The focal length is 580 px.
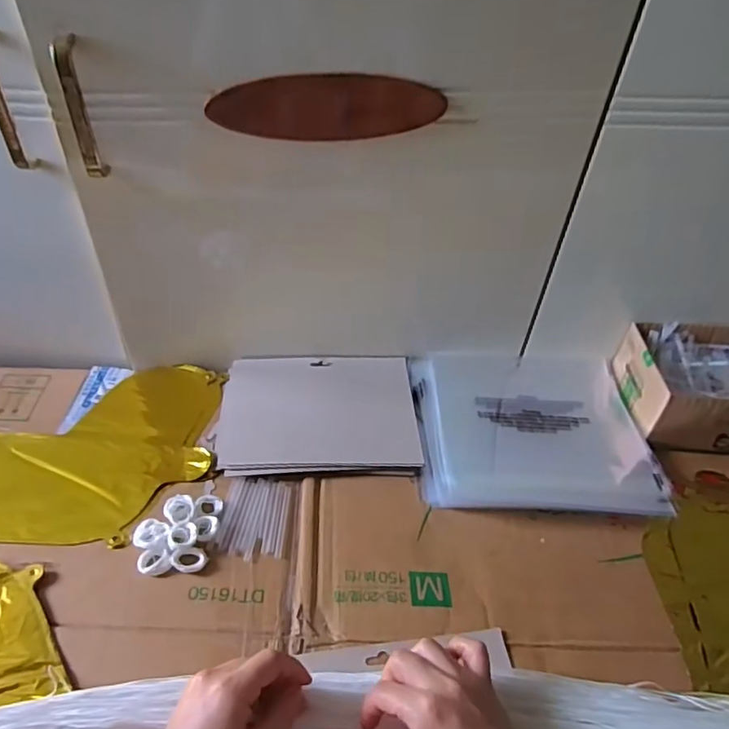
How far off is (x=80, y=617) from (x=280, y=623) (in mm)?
165

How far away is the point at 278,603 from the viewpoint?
0.451 m

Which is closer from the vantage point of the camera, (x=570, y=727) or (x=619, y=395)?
(x=570, y=727)

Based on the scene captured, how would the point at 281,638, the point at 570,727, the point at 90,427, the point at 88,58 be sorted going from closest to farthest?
1. the point at 570,727
2. the point at 281,638
3. the point at 88,58
4. the point at 90,427

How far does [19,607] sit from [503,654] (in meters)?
0.392

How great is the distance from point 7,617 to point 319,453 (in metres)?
0.338

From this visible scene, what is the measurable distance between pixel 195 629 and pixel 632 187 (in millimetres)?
662

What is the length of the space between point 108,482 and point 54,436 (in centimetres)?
10.1

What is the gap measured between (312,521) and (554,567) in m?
0.216

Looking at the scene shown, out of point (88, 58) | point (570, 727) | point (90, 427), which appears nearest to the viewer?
point (570, 727)

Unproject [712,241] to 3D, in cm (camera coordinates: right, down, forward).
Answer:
(38.7, -12.7, 72.8)

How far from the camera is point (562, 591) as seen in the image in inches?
18.78

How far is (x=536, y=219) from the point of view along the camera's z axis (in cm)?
71.1

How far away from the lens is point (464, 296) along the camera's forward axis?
0.719 meters

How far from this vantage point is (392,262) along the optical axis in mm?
721

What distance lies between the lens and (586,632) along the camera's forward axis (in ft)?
1.473

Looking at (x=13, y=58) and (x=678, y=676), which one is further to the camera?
(x=13, y=58)

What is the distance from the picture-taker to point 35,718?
34.2 cm

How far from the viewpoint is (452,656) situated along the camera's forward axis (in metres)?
0.376

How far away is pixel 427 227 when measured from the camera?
722 millimetres

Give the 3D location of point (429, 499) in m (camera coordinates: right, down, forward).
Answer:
(0.060, 0.132, 0.544)

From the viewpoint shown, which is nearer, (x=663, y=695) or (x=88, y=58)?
(x=663, y=695)

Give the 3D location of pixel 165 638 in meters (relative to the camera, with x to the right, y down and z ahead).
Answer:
(-0.159, 0.219, 0.417)
